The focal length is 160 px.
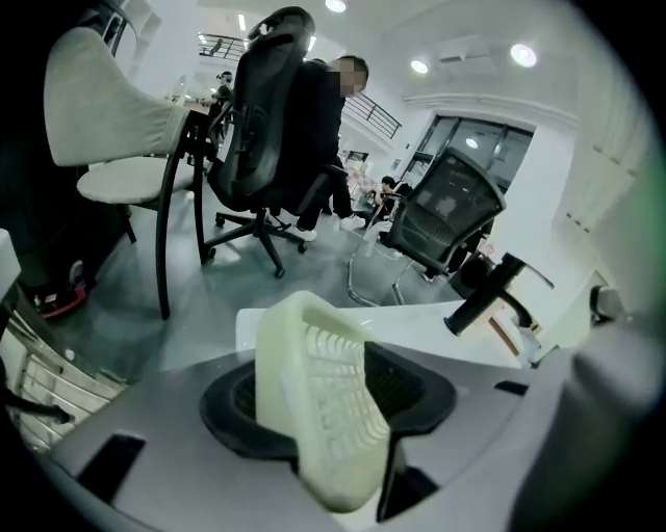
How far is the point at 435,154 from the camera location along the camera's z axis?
3.927m

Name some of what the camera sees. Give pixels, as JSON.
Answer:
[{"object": "dish", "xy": [317, 399]}]

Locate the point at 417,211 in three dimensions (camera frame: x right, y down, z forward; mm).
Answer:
(467, -302, 764)

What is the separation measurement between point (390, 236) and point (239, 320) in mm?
836

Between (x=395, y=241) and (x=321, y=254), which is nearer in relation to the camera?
(x=395, y=241)

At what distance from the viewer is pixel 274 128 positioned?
41.3 centimetres

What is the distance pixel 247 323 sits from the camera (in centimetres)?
11.3

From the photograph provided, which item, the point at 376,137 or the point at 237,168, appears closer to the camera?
the point at 237,168

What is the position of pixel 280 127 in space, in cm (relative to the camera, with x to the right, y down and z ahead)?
(-17.4, -47.8, 41.7)

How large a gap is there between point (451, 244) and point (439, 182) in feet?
1.351

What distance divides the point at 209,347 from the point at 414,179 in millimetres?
6203

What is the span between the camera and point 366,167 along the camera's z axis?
567.6 cm

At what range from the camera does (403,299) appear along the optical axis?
129.0 centimetres

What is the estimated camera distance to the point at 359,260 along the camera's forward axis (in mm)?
1497

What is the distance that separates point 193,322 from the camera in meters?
0.453

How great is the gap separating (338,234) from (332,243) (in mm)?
326

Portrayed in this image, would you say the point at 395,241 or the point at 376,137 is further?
the point at 376,137

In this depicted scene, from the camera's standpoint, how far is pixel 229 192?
1.736 ft
